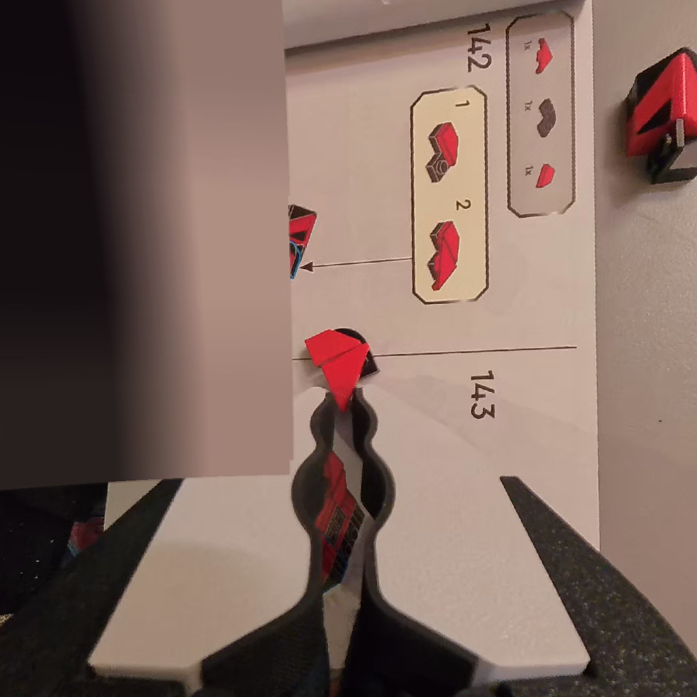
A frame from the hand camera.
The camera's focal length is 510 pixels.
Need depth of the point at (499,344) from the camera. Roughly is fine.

Roughly 14 cm from the viewpoint.

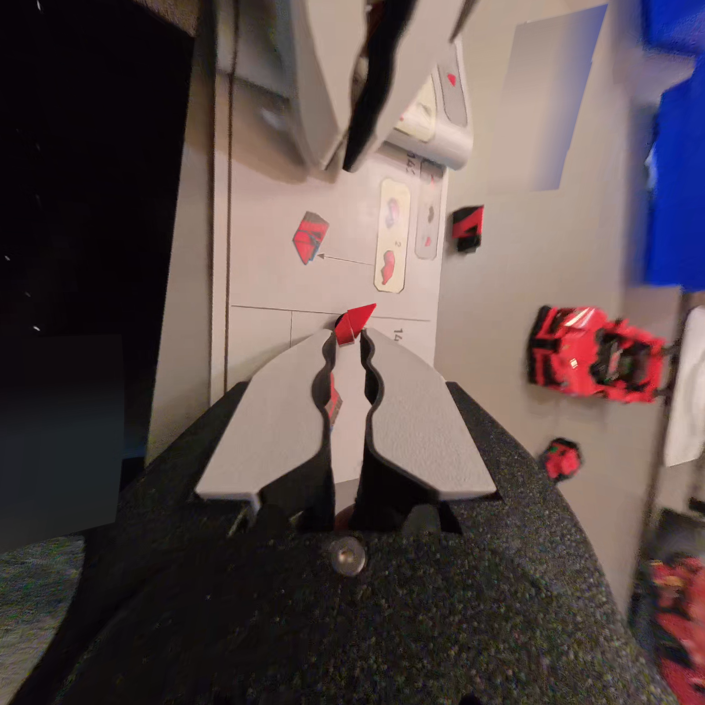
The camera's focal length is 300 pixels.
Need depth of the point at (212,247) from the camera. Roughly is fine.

Roughly 12 cm from the viewpoint.

